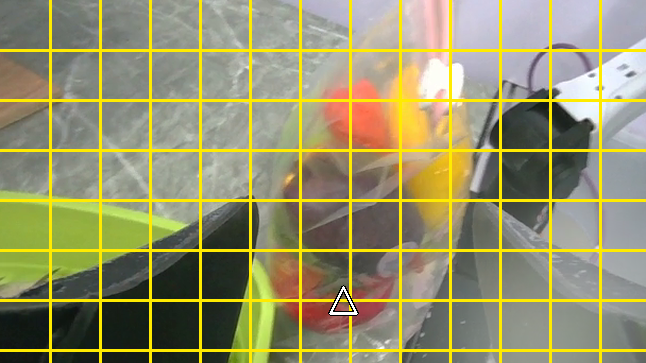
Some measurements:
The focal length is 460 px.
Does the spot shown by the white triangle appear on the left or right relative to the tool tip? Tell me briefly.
Hmm, left.
